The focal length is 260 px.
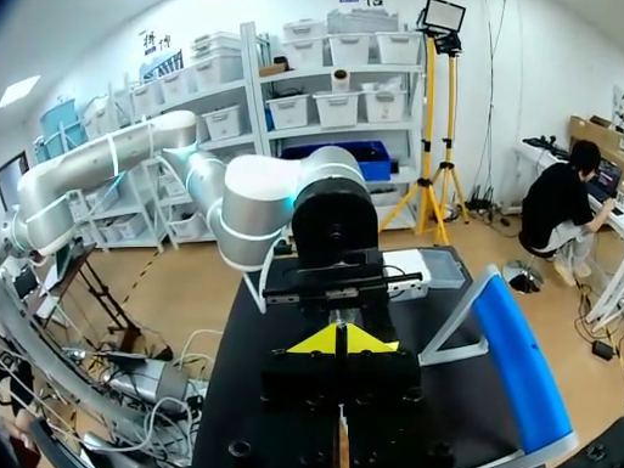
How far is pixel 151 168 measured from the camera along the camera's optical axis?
2.273 metres

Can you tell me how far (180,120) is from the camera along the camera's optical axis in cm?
52.4

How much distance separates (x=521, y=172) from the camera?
81.27 inches

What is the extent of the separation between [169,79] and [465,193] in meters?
2.949

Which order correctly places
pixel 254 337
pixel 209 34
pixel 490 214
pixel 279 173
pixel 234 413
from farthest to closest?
pixel 490 214
pixel 209 34
pixel 254 337
pixel 234 413
pixel 279 173

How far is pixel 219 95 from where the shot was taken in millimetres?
1984

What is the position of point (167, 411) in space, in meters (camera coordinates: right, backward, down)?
(-0.756, -0.897, 0.867)

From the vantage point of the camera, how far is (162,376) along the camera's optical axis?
3.067 feet

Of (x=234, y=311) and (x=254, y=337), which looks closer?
(x=254, y=337)

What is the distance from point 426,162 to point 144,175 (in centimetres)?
286.6

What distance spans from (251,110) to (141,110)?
1.066m

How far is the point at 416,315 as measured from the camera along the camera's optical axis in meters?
0.575

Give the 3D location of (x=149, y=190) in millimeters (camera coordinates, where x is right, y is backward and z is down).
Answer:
(-1811, -2389, -471)

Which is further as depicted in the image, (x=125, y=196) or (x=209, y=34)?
(x=125, y=196)

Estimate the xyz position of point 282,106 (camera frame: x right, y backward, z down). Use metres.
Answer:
(-0.221, -1.614, -0.876)

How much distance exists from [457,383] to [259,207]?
1.658ft

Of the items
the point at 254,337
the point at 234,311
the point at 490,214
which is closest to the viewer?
the point at 254,337

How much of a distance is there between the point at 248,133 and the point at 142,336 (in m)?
1.730

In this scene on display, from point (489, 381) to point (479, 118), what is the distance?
235.5cm

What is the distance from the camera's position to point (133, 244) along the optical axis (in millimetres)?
2467

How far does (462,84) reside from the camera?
1.712m

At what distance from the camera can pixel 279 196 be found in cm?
33.0
